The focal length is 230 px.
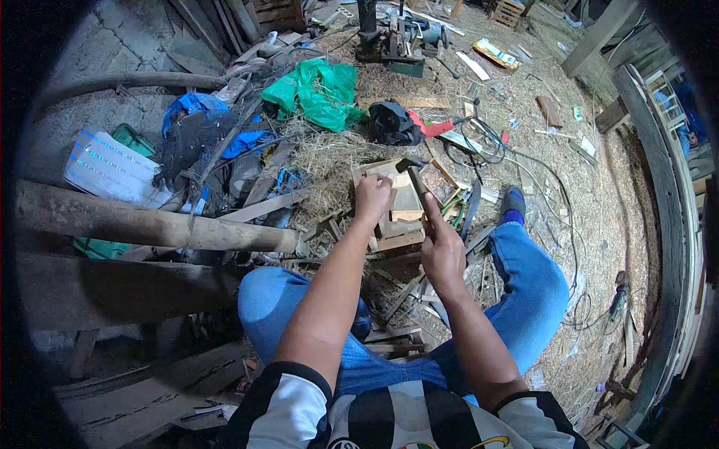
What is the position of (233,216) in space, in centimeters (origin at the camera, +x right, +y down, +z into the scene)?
(-42.4, -4.6, 63.9)

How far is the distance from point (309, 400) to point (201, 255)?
771 millimetres

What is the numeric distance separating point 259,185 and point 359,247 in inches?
21.18

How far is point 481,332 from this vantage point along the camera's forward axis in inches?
12.65

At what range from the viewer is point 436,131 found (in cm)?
78.4

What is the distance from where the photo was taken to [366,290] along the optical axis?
0.763 metres

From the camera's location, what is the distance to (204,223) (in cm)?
45.7

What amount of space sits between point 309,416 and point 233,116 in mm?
838

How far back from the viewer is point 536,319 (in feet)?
1.088

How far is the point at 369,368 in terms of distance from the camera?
0.404m

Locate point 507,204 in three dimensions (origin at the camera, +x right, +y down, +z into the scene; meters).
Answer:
(0.562, -0.108, 0.804)

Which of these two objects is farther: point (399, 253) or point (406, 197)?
point (399, 253)

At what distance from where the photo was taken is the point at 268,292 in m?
0.341

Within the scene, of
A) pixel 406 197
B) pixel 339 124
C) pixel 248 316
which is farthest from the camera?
pixel 339 124

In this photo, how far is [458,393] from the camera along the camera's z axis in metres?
0.344

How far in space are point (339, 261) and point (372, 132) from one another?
555mm

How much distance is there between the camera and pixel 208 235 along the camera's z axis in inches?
18.22

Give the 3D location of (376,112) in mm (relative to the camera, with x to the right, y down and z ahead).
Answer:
(25, -374, 658)

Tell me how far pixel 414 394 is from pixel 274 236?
0.586 meters

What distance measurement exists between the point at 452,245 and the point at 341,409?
0.324 m

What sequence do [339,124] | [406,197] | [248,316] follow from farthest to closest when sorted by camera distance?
[339,124] → [406,197] → [248,316]

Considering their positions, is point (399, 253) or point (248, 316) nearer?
point (248, 316)
